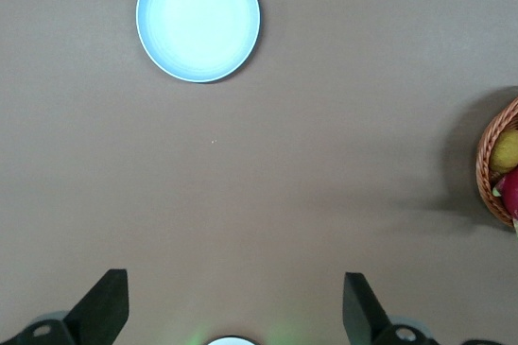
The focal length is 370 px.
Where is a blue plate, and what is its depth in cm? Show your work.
Location: (198, 13)
Opposite edges: (136, 17), (259, 17)
Apparent size = 259 - 136 = 123 px
Real size ≈ 19.7 cm
Depth = focal length * real size / apparent size = 370 * 19.7 / 123 = 59.3 cm
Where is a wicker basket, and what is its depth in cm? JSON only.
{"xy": [509, 118], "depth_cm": 55.1}
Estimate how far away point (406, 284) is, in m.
0.680
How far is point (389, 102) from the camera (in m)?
0.617
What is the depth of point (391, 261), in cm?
67.3
